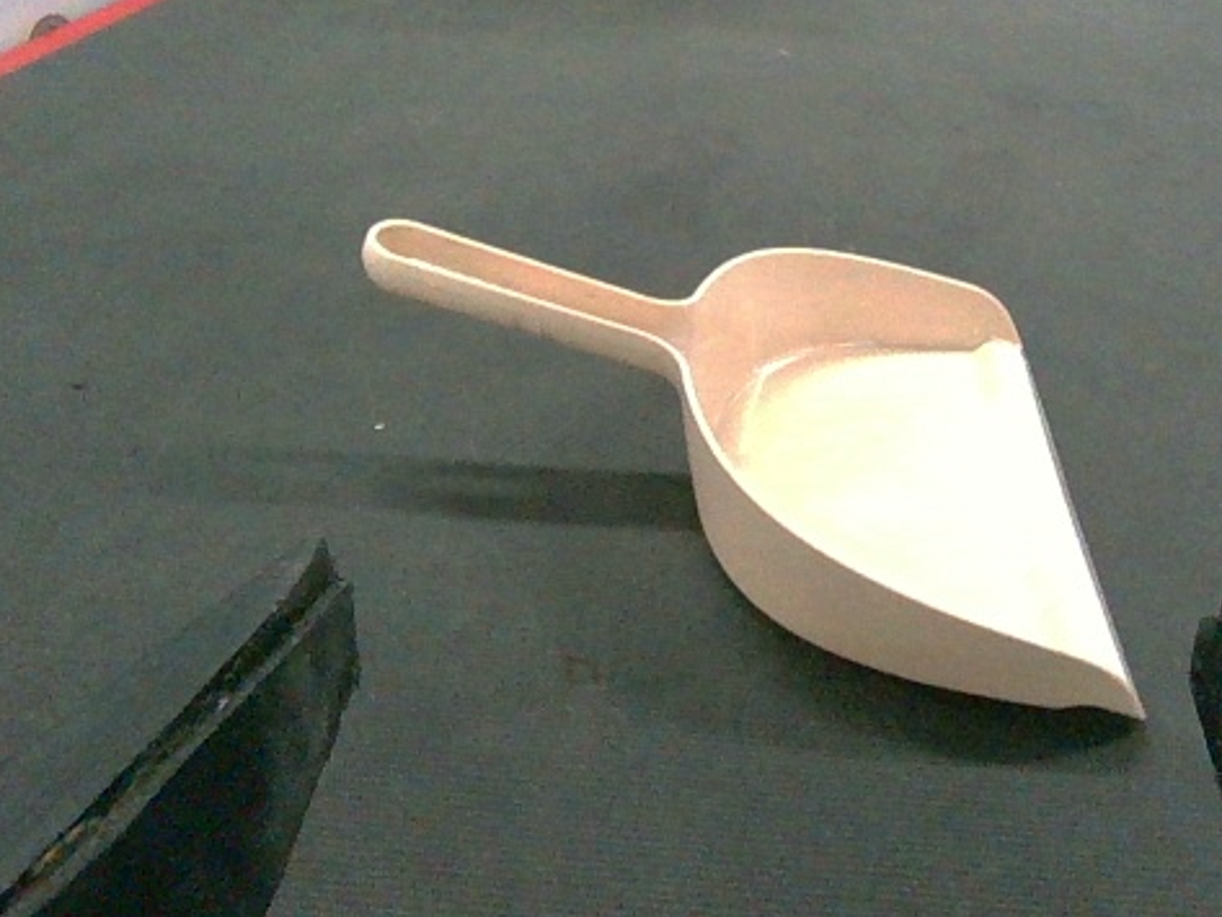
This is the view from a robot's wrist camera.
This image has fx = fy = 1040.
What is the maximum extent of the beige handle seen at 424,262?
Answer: Approx. 0.119 meters.
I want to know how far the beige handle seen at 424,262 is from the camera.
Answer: Approx. 0.391 meters.
